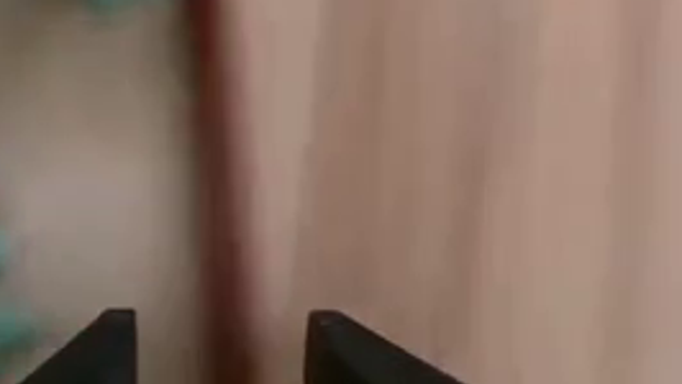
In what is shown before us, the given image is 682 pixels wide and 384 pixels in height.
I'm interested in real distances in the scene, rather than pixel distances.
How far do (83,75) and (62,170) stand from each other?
0.048ft

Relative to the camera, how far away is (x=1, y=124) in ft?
0.369

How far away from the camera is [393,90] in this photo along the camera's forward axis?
0.132 metres

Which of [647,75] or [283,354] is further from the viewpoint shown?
[647,75]

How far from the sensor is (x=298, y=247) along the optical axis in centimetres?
12.3

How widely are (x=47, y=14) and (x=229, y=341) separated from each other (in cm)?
5.5

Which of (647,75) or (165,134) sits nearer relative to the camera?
(165,134)

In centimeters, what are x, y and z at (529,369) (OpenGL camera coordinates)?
(2.7, -2.6, -13.1)

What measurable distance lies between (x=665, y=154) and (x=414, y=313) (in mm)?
49

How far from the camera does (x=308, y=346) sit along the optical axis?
0.351 feet

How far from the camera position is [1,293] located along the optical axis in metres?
0.108

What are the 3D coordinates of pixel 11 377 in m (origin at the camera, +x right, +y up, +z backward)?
(-0.043, -0.025, -0.104)

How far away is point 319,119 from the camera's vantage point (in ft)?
0.419

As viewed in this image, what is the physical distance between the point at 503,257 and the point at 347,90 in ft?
0.112

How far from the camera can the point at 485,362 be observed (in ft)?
0.424

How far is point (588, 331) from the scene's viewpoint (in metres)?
0.135

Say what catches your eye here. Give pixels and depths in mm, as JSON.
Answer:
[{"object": "thin reddish pencil", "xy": [216, 221], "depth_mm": 120}]
